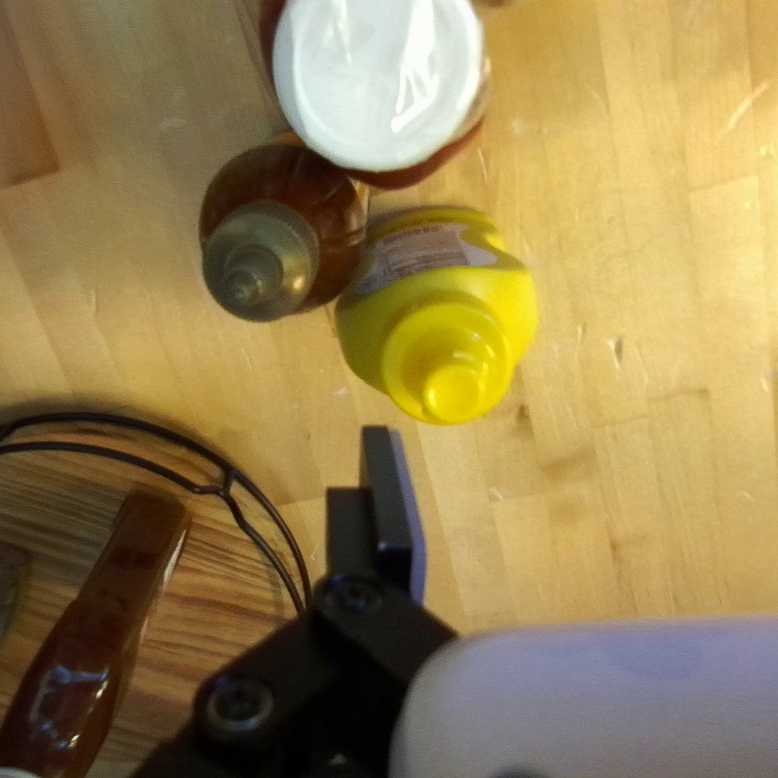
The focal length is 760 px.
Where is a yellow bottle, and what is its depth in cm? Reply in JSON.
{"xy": [436, 309], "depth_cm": 22.7}
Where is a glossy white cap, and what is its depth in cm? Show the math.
Pixel: (378, 57)
Endpoints: (275, 85), (480, 85)
Size in pixels = 480 − 275 = 205 px
Actual size ≈ 5.2 cm
Distance = focal length × actual size ÷ size in pixels = 760 × 5.2 ÷ 205 = 19.3 cm
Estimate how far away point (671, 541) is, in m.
0.401
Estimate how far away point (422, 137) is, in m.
0.193
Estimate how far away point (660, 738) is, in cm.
6.9
